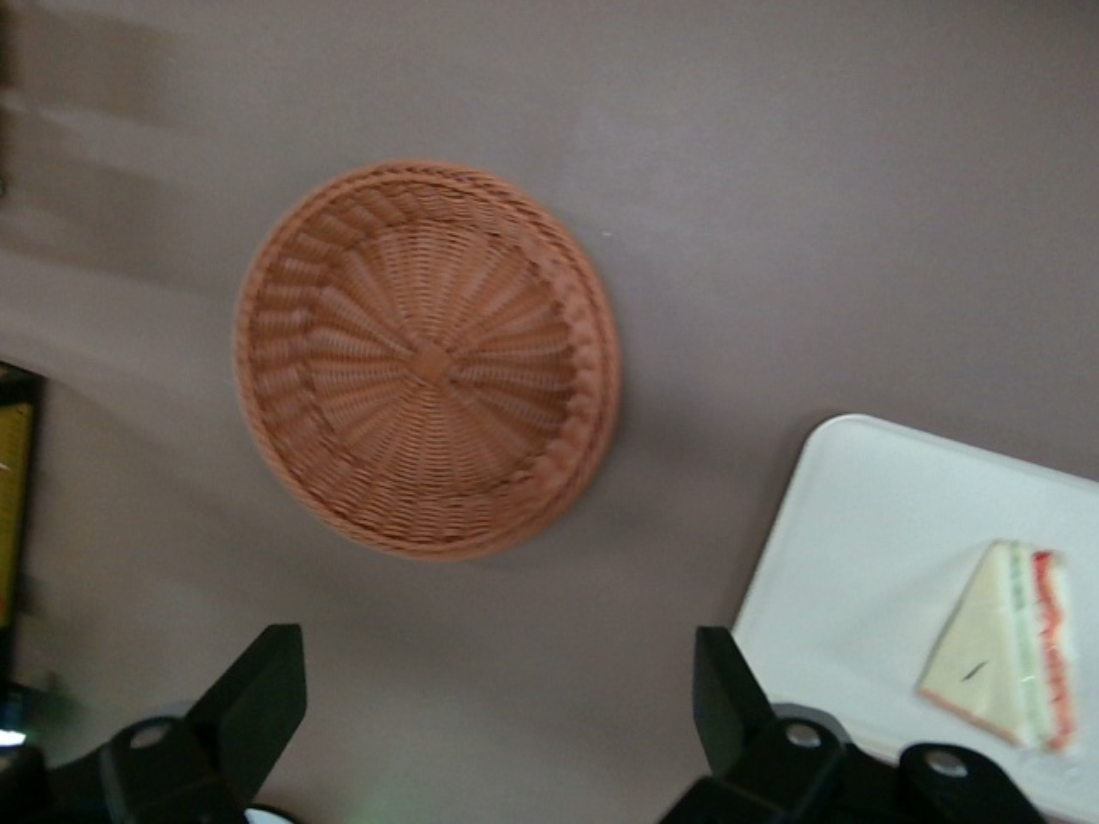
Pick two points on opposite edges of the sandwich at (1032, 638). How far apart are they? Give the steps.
True size ~ 13.7 cm
Edge pixels: (985, 728), (1065, 576)
Size in the image = sqrt((1065 - 985)**2 + (728 - 576)**2) = 172 px
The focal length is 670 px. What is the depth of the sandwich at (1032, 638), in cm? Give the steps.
Distance = focal length * true size / size in the image = 670 * 13.7 / 172 = 53.4 cm
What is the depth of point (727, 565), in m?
0.541
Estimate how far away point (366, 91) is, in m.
0.504
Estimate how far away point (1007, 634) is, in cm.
51.2
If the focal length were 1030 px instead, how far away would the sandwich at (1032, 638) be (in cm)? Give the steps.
Distance = focal length * true size / size in the image = 1030 * 13.7 / 172 = 82.0 cm
